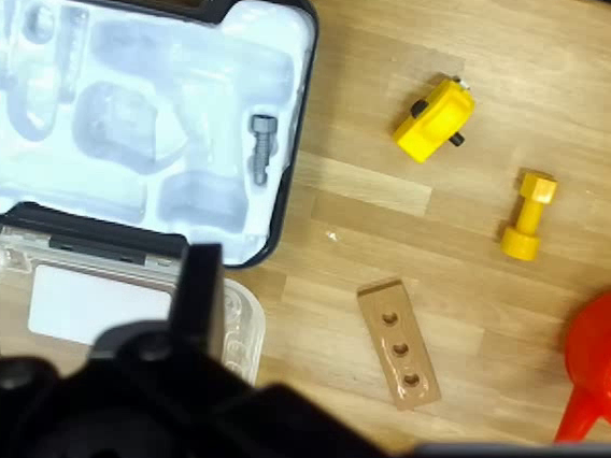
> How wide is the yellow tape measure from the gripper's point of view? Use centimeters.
It measures about 4.6 cm.
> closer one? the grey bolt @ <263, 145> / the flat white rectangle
The grey bolt is nearer the lens.
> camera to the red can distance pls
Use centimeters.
61.9 cm or so.
